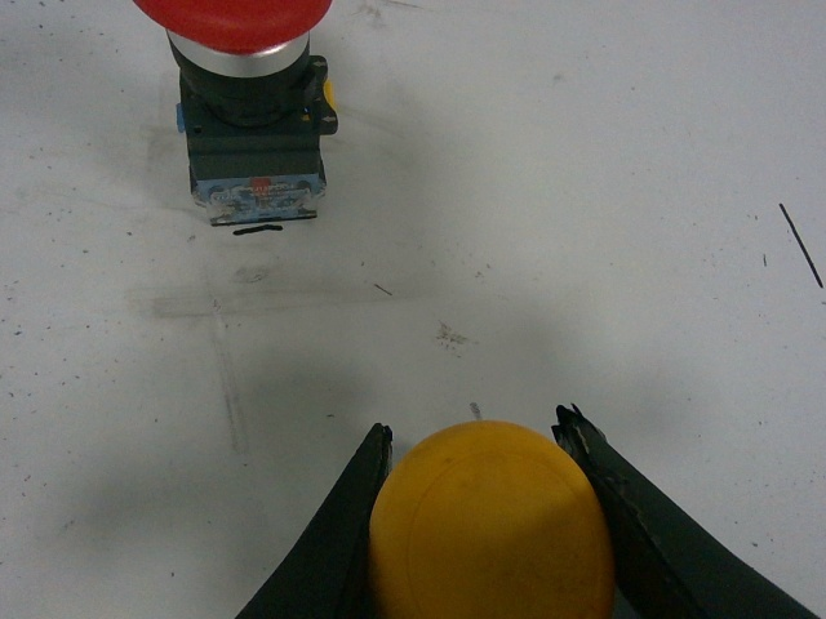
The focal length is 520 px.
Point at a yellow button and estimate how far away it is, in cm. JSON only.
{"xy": [488, 528], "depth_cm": 7.2}
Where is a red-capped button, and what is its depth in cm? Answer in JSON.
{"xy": [239, 26], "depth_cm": 9.3}
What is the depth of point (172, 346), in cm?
14.2
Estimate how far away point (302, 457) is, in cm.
13.8
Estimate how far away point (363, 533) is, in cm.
7.2
